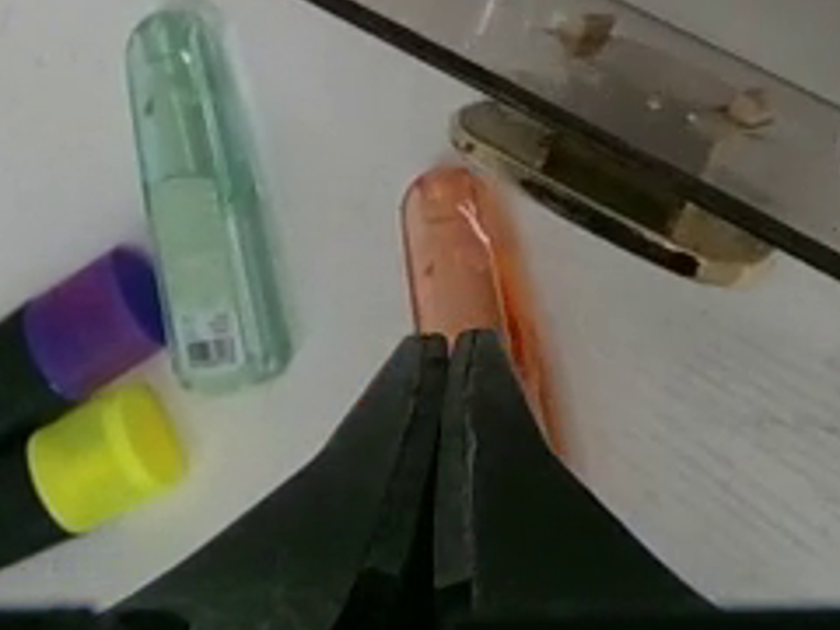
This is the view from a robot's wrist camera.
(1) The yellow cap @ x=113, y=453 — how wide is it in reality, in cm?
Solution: 3.5 cm
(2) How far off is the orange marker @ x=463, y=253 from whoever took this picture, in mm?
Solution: 278 mm
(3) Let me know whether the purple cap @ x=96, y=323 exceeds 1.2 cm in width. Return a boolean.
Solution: true
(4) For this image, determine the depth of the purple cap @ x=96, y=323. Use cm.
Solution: 31.3 cm
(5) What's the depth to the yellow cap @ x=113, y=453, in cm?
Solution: 31.5 cm
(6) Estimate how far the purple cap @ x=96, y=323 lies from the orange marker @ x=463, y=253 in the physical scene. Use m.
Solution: 0.093 m
